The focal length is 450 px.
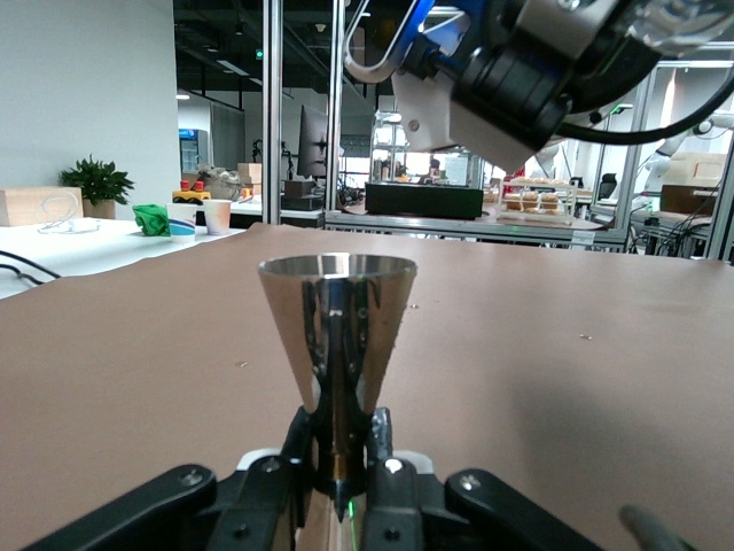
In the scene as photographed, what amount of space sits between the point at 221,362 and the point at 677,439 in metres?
0.35

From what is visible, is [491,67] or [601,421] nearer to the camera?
[491,67]

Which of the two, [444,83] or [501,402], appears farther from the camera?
[501,402]

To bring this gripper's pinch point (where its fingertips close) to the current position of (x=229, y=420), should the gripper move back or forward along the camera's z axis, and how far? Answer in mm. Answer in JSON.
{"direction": "forward", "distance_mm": 135}

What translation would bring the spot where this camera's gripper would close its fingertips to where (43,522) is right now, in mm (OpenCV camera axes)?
(-143, 51, 43)

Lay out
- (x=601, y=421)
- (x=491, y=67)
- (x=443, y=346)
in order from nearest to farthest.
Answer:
(x=491, y=67) → (x=601, y=421) → (x=443, y=346)

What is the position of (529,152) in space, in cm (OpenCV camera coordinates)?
(8.0, -6.5, 22.4)

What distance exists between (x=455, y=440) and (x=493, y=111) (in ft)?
0.66

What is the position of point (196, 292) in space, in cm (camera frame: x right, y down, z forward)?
(-23.4, 1.6, 59.6)

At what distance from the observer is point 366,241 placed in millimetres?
1105

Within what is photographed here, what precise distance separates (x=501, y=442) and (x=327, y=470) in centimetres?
20.1

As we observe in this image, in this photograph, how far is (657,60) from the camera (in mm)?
212

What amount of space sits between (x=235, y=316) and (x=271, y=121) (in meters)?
0.83

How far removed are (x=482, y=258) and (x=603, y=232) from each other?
3.373 ft

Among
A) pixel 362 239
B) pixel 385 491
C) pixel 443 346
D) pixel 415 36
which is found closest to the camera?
pixel 385 491

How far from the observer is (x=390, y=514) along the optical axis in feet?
0.30

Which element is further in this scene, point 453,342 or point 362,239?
point 362,239

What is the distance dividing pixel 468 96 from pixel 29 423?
0.33 m

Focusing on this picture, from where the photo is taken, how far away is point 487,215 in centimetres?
205.2

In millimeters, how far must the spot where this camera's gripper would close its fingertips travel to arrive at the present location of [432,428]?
154

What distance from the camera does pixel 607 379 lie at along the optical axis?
39.6 cm

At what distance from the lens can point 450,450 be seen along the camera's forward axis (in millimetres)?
281

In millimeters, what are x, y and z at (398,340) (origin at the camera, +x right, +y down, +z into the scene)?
(29, 62, 465)

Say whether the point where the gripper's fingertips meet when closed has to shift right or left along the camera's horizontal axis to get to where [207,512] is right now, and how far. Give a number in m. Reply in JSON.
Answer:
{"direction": "left", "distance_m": 0.029}

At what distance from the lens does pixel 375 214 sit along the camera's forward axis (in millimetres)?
1835

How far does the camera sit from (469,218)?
184.1 cm

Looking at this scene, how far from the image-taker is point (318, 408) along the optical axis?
121 mm
